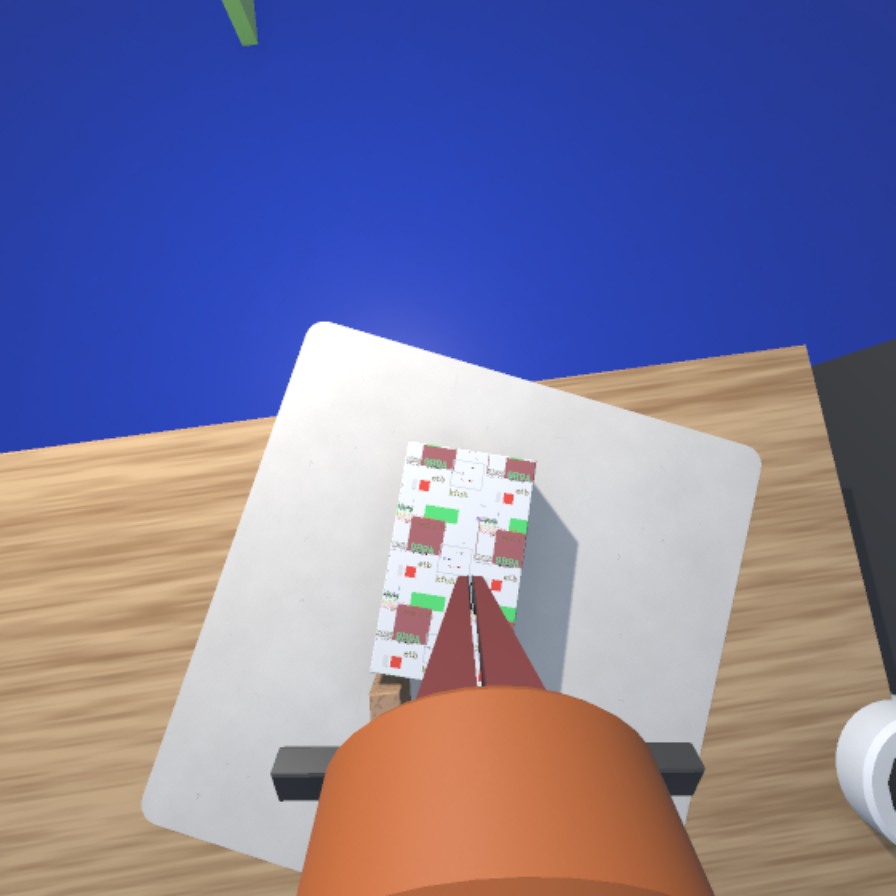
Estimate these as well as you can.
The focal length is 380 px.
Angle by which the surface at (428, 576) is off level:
0 degrees
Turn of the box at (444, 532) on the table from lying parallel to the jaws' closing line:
81 degrees
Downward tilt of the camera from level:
84 degrees
